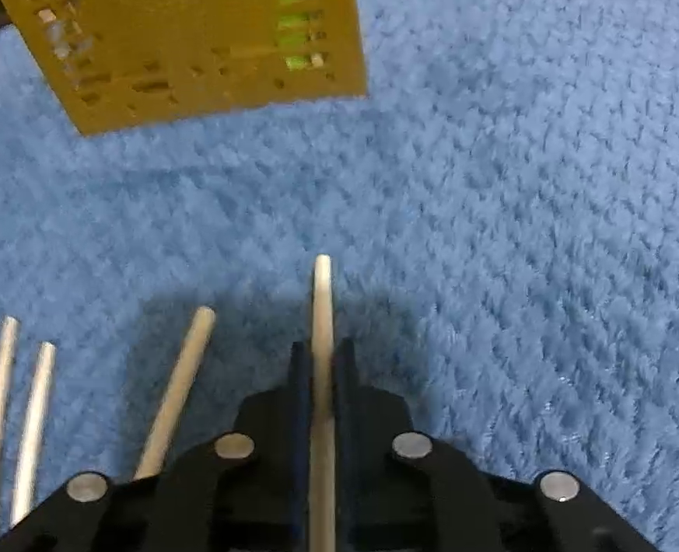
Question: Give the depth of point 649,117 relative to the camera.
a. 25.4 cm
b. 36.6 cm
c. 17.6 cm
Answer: c

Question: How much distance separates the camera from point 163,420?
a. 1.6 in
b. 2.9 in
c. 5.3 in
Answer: c

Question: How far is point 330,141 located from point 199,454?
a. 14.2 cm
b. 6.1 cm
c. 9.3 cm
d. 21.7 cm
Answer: a

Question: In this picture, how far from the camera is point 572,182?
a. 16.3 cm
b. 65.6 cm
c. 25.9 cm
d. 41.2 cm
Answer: a

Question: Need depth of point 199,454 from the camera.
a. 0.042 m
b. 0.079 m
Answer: b

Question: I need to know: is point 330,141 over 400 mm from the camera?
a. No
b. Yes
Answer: a

